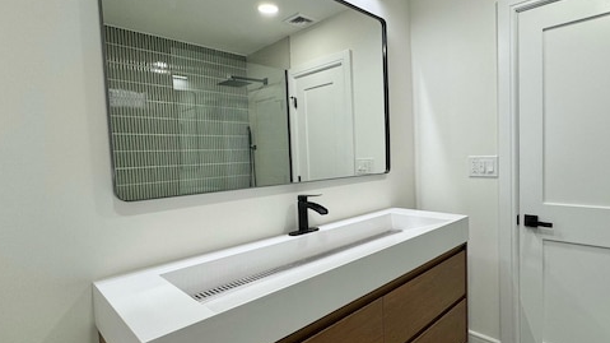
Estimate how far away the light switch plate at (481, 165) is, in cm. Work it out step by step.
Edge pixels: (468, 166), (497, 166)
Physical span ≈ 17.9 cm
Span in pixels = 497 − 468 = 29 px
Focal length ≈ 340 px
Depth = focal length × physical span / span in pixels = 340 × 17.9 / 29 = 209.9 cm
